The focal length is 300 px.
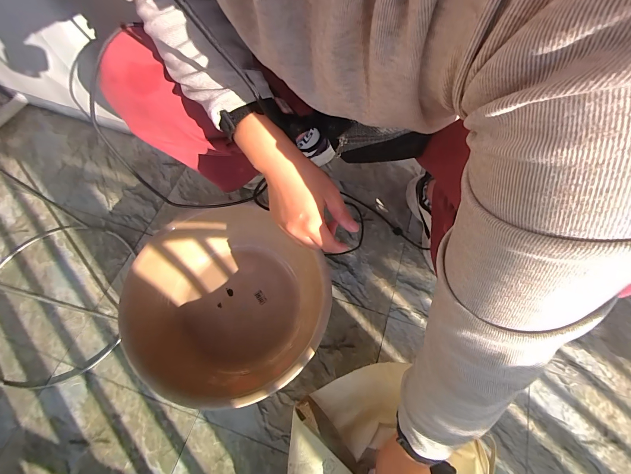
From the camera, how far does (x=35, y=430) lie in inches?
20.82

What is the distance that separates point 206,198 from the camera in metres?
0.76

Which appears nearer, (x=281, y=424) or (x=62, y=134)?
(x=281, y=424)

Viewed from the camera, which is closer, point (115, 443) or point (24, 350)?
point (115, 443)

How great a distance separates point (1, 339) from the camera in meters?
0.59

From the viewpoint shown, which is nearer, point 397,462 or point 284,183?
point 284,183

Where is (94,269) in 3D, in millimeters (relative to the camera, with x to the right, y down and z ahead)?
(-487, 71, 650)

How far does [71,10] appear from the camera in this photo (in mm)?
523

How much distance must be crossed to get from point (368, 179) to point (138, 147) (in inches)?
24.73

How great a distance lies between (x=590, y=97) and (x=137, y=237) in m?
0.79

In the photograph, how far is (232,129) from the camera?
316 millimetres

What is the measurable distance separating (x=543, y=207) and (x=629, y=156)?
0.04 metres

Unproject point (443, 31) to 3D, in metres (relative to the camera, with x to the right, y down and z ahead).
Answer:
(0.061, -0.097, 0.140)

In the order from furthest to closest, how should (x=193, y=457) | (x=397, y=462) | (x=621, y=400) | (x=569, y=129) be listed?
1. (x=621, y=400)
2. (x=193, y=457)
3. (x=397, y=462)
4. (x=569, y=129)

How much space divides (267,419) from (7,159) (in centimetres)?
91.4

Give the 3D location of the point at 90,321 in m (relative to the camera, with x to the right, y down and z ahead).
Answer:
(-0.467, 0.175, 0.614)

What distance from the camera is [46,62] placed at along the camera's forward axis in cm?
62.7

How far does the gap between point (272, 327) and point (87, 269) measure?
0.43 meters

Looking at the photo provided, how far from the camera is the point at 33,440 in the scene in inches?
20.70

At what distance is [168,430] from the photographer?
53.8 centimetres

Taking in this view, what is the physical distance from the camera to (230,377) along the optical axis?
53.1cm

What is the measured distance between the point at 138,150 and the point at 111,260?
1.027 feet

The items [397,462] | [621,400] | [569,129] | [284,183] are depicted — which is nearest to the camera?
[569,129]
